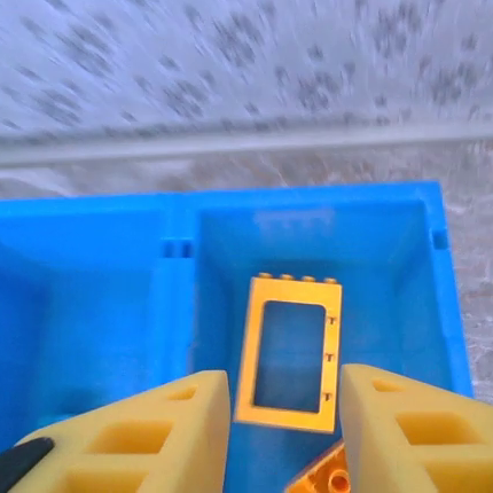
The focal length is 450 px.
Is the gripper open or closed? The gripper is open, with a gap between its two fingers.
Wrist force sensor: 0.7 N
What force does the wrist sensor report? The wrist force sensor reports 0.7 N.
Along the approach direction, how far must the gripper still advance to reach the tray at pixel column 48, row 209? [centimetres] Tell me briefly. About 18.0 cm, forward only.
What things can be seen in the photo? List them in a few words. Blue bins, yellow-orange frame, orange piece, gripper fingers, patterned surface
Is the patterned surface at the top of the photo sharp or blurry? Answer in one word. Blurry
